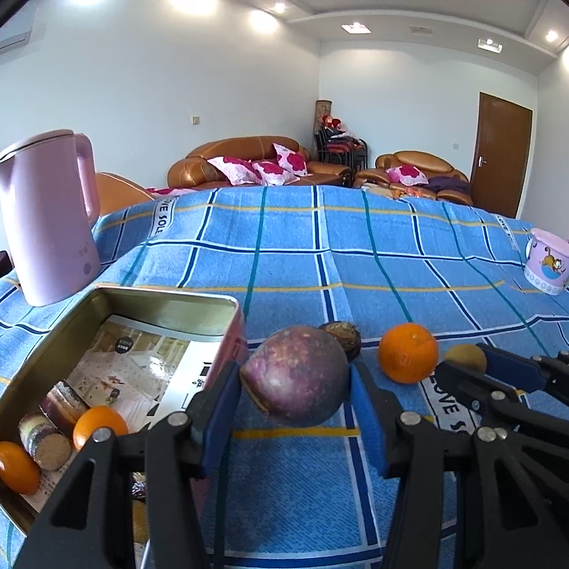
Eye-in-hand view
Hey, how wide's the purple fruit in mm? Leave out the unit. 45
